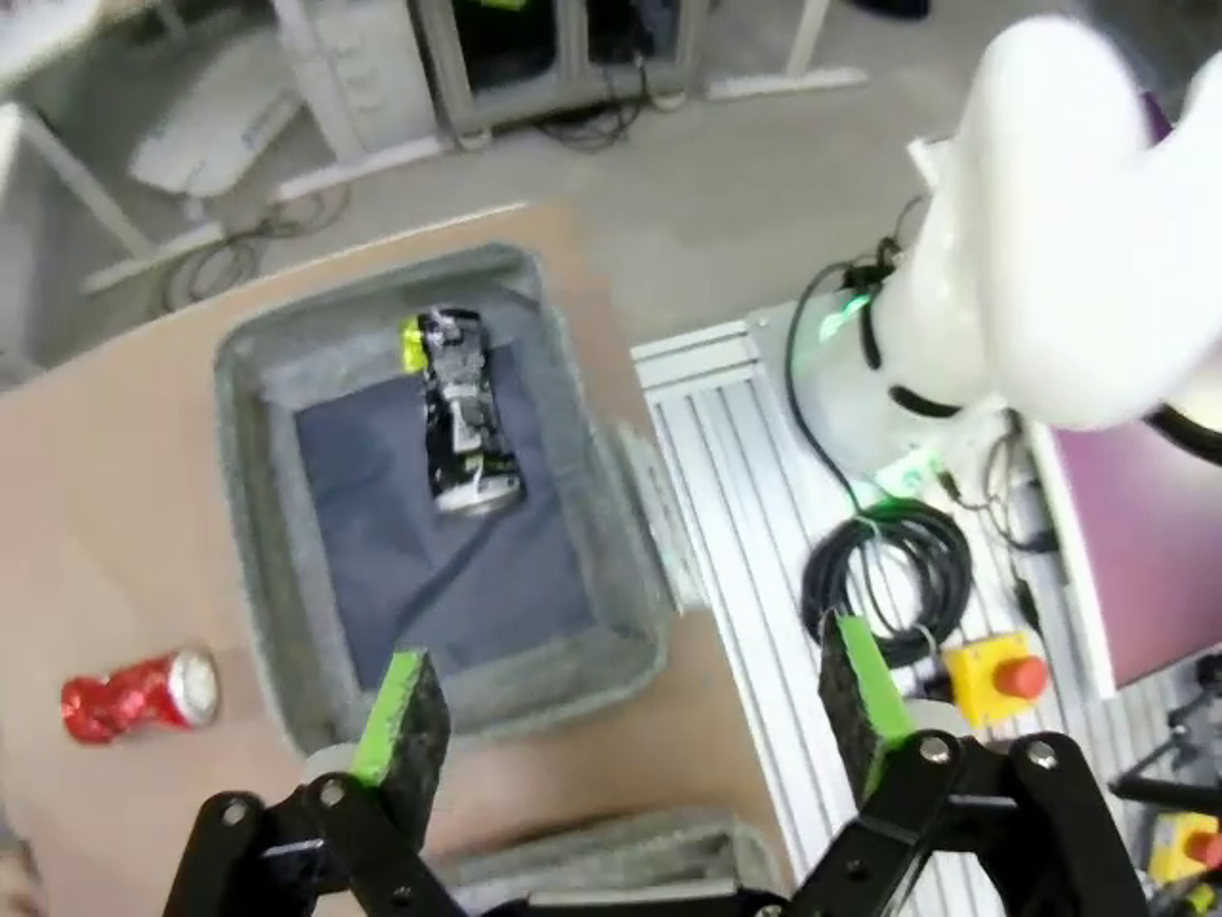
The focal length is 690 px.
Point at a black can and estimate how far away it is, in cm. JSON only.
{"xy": [459, 411], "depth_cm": 41.3}
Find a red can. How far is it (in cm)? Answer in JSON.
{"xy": [140, 696], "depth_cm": 36.7}
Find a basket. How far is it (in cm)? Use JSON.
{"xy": [249, 535], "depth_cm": 37.0}
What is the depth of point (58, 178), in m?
1.58
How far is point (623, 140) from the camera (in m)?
1.64
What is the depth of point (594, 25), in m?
1.41
